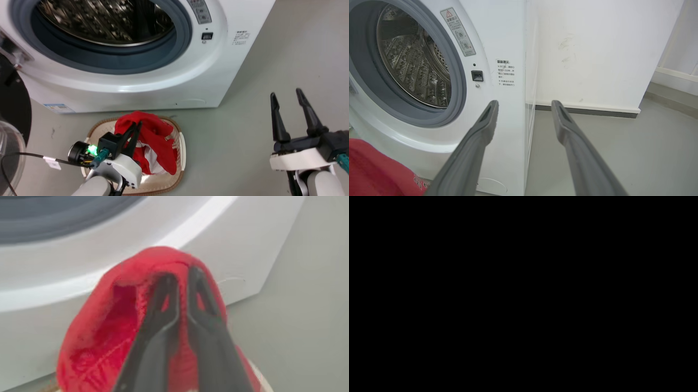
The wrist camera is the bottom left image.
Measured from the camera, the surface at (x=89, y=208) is 9.9in away.
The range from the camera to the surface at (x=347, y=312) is 21.9in.
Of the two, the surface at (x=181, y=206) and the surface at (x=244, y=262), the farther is the surface at (x=244, y=262).
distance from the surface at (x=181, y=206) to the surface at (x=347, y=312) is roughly 18.3in
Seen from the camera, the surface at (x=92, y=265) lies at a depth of 12.5in.
